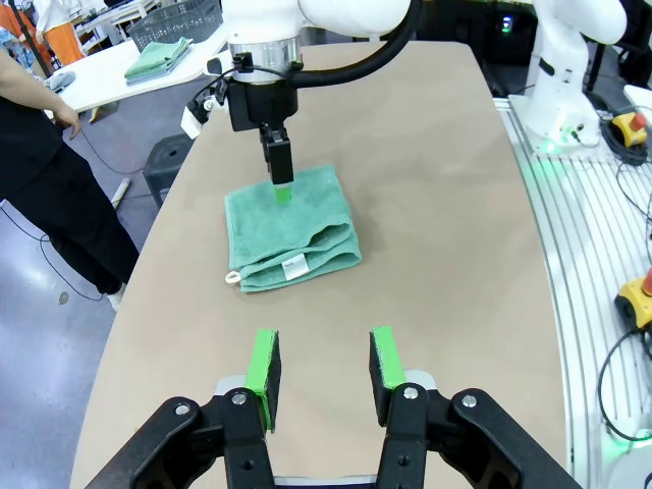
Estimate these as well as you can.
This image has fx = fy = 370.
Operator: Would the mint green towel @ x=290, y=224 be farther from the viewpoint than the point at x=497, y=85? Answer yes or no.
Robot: No
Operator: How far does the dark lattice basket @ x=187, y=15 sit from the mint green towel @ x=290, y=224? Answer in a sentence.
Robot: distance from the mint green towel @ x=290, y=224 to the dark lattice basket @ x=187, y=15 is roughly 966 mm
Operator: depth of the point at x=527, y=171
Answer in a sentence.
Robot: The depth of the point at x=527, y=171 is 711 mm.
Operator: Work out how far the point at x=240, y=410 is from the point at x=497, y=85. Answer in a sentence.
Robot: From the point at x=240, y=410 to the point at x=497, y=85 it is 2573 mm.
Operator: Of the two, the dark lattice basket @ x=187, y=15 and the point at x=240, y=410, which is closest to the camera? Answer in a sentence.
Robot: Measured from the camera, the closer of the dark lattice basket @ x=187, y=15 and the point at x=240, y=410 is the point at x=240, y=410.
